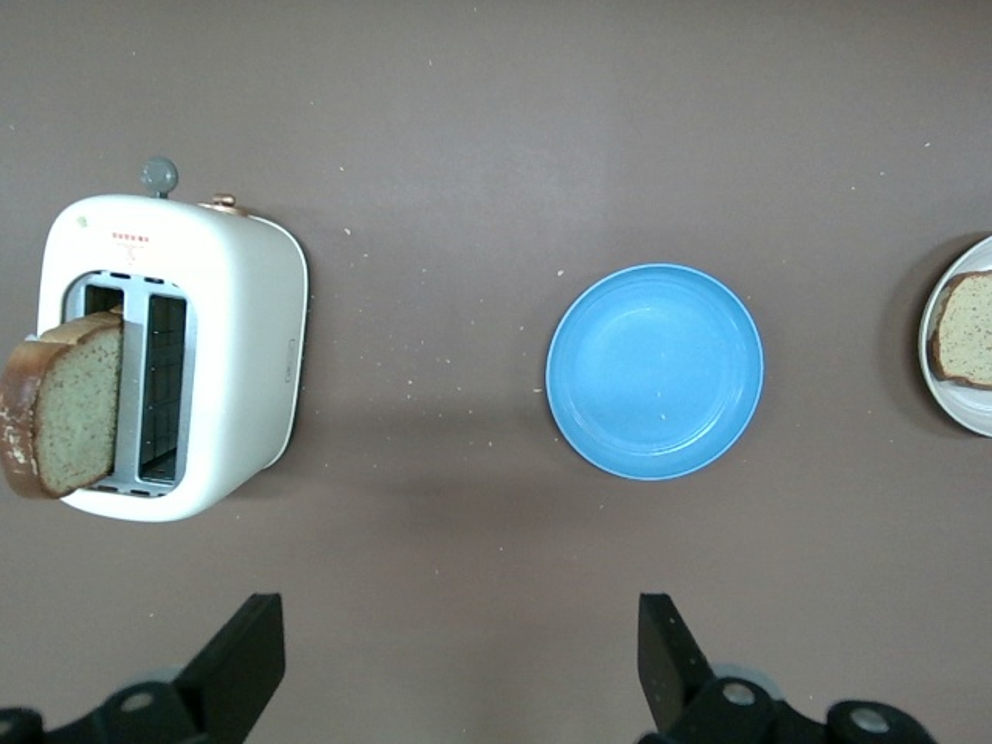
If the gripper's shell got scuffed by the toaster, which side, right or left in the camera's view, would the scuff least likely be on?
right

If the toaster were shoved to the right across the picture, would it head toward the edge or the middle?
the middle

